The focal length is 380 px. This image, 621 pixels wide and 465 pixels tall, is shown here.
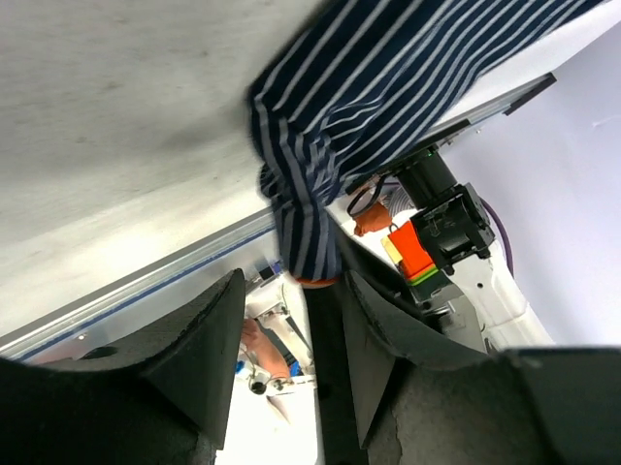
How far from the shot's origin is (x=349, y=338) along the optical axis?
0.138 meters

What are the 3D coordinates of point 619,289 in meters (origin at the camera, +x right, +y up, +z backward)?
(0.538, -0.091, -0.652)

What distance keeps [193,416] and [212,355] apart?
0.019m

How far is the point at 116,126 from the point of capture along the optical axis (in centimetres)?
10.6

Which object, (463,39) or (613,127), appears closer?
(463,39)

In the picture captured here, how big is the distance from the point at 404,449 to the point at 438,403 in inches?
1.01

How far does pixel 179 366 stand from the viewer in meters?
0.077

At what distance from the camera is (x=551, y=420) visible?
0.099 ft

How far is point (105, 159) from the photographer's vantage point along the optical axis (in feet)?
0.386

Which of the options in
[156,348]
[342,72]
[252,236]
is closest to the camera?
[156,348]

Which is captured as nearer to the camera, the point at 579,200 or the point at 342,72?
the point at 342,72

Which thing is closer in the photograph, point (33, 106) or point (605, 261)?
point (33, 106)

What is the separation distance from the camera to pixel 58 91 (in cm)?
8.4

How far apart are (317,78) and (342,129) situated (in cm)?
3.1

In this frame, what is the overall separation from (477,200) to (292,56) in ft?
1.377

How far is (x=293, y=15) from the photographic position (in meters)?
0.105

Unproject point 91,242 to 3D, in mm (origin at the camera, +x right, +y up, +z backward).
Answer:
(-98, -3, -172)

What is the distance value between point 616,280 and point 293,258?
74.8 centimetres

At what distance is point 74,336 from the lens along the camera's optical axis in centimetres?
34.5

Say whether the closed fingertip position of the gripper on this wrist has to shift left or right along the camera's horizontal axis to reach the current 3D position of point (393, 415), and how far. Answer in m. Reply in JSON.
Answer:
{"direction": "right", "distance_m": 0.020}

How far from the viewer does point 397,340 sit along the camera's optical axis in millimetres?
82

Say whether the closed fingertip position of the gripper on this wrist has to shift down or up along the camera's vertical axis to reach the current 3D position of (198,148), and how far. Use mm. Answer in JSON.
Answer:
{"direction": "up", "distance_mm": 51}

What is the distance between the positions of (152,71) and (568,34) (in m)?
0.411

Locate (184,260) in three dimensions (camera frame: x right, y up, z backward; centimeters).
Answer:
(-10.4, -2.0, -32.0)

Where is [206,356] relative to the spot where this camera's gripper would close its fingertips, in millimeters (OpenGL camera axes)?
(-21, -13, 53)

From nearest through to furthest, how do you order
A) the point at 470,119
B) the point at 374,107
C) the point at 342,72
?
the point at 342,72 < the point at 374,107 < the point at 470,119

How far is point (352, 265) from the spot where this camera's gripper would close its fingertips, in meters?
0.033
